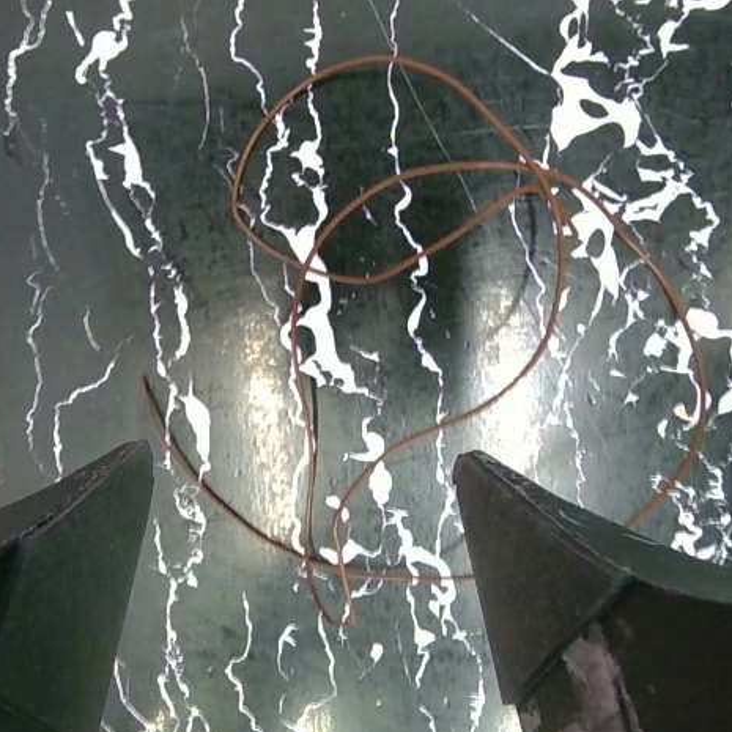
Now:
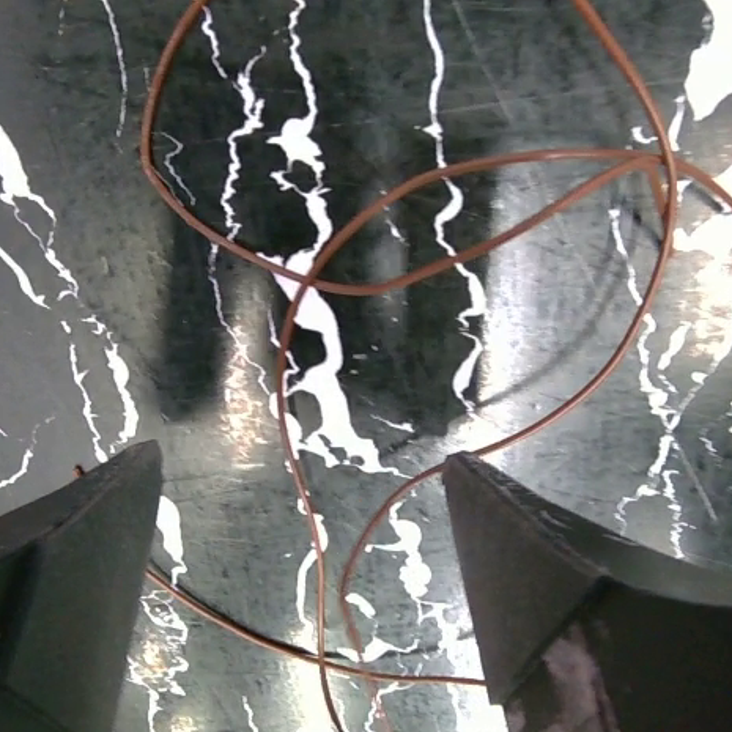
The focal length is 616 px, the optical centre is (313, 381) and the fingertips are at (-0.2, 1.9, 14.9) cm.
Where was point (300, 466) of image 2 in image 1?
[298, 384]
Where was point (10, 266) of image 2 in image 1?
[121, 229]
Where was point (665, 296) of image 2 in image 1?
[551, 267]
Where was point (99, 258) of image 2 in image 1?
[178, 225]
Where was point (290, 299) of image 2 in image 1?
[300, 262]
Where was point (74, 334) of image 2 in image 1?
[155, 277]
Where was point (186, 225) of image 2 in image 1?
[236, 207]
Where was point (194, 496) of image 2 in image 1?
[222, 405]
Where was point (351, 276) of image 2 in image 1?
[339, 244]
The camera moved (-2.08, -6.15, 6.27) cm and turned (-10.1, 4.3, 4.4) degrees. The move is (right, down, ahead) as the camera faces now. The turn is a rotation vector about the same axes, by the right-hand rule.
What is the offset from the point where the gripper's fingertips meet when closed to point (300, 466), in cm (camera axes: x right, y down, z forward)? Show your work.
In image 1: (298, 384)
Lens distortion: small
Without the rotation = (298, 384) rotated by (10.1, -4.3, -4.4) degrees = (247, 277)
Parallax in y = 277 - 466 = -189 px
Pixels from centre = 277 - 381 = -104 px
Depth = (focal length × move down - pixels from centre × move ahead) / parallax = (616 × (-6.15) - (-104) × 6.27) / (-189) = (-3788.4 - (-652.08)) / (-189) = -3136.32 / (-189) = 16.6 cm
Right of the camera = (x - centre x) × depth / focal length = (300 - 313) × 16.6 / 616 = -0.4 cm
Down from the camera = (y - centre y) × depth / focal length = (466 - 381) × 16.6 / 616 = 2.3 cm
Offset = (right, down, depth) - fingertips = (-0.4, 2.3, 16.6) - (-0.2, 1.9, 14.9) = (-0.2, 0.4, 1.7) cm
Between the fingers? maybe
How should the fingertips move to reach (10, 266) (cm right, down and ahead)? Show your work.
In image 1: (121, 229)
Lens distortion: small
Without the rotation = (121, 229) rotated by (10.1, -4.3, -4.4) degrees = (39, 120)
Parallax in y = 120 - 266 = -146 px
Pixels from centre = 120 - 381 = -261 px
Depth = (focal length × move down - pixels from centre × move ahead) / parallax = (616 × (-6.15) - (-261) × 6.27) / (-146) = (-3788.4 - (-1636.47)) / (-146) = -2151.93 / (-146) = 14.7 cm
Right of the camera = (x - centre x) × depth / focal length = (10 - 313) × 14.7 / 616 = -7.2 cm
Down from the camera = (y - centre y) × depth / focal length = (266 - 381) × 14.7 / 616 = -2.7 cm
Offset = (right, down, depth) - fingertips = (-7.2, -2.7, 14.7) - (-0.2, 1.9, 14.9) = (-7.0, -4.6, -0.2) cm
Between the fingers? no
